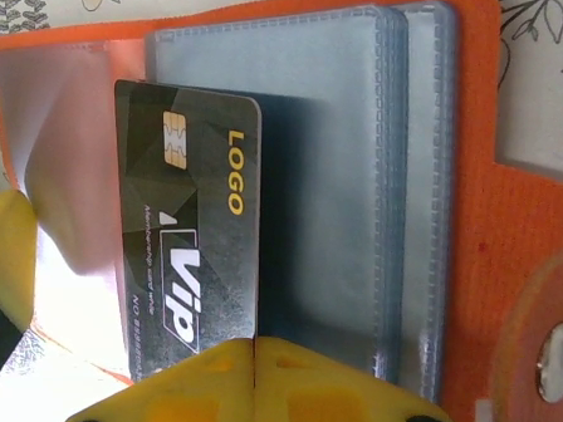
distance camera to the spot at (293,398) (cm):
7.2
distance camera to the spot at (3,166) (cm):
16.8
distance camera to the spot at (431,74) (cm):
7.8
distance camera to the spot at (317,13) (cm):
8.3
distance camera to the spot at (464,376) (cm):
9.0
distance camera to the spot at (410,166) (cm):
8.2
